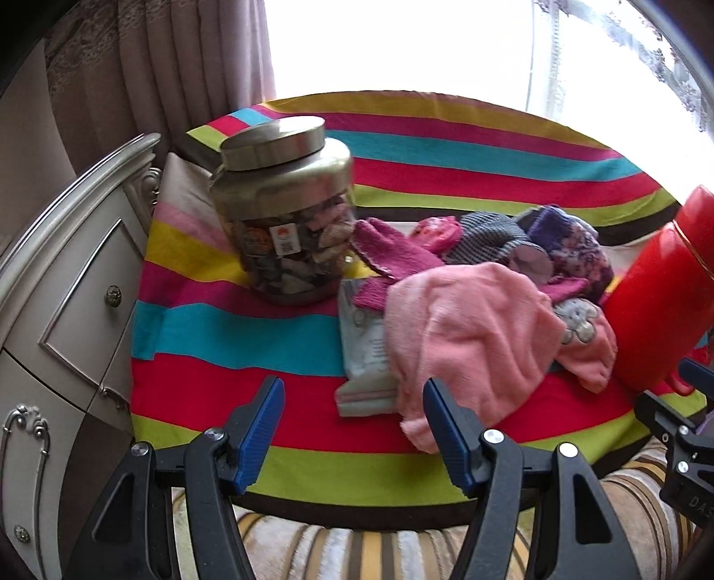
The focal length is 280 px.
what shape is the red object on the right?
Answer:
roughly cylindrical, narrower at the top
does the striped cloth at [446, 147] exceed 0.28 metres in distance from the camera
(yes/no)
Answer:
Yes.
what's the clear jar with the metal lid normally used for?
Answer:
storing things
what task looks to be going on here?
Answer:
probably picking up or sorting small clothing items
